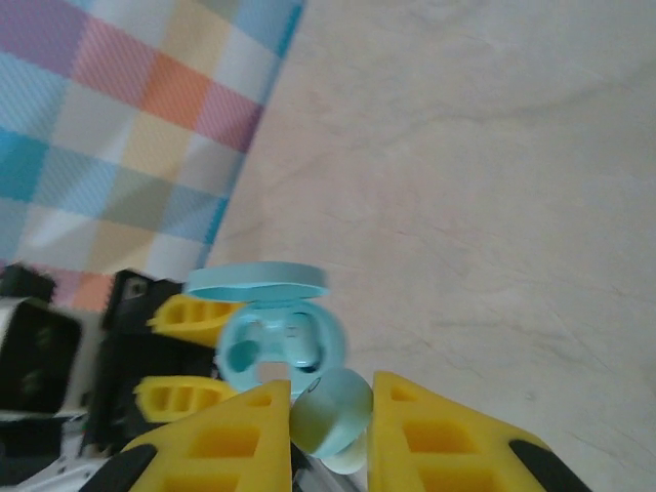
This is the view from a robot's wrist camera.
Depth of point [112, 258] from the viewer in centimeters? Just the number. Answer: 63.5
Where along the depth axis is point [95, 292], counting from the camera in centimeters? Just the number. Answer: 63.8
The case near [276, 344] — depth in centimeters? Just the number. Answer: 17.0
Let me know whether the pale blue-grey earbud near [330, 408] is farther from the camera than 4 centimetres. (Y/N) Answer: Y
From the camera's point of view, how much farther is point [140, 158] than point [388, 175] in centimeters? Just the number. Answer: 18.2
